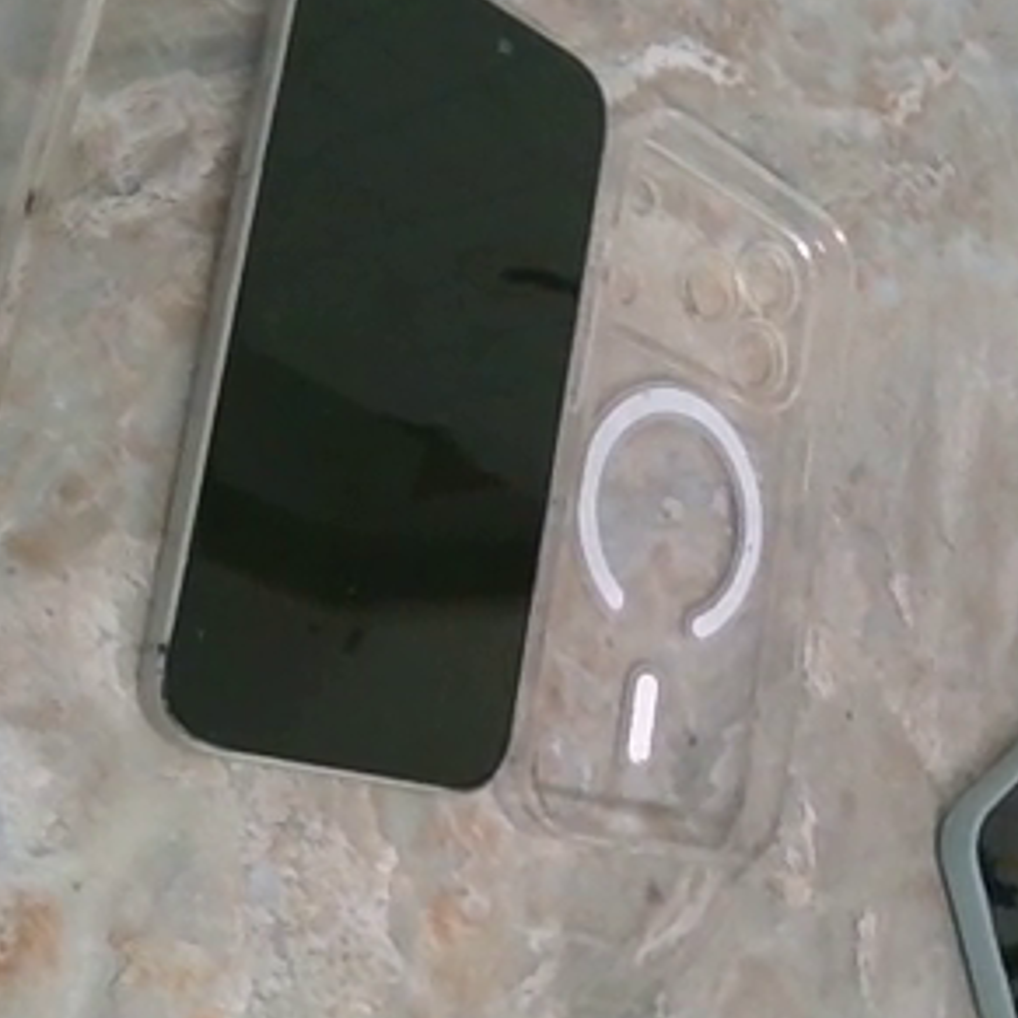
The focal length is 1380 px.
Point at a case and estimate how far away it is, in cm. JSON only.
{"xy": [662, 659], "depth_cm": 29.8}
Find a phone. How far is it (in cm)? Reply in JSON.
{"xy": [344, 589], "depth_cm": 23.3}
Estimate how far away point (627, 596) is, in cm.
29.2
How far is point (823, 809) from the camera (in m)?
0.337
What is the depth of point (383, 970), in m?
0.245
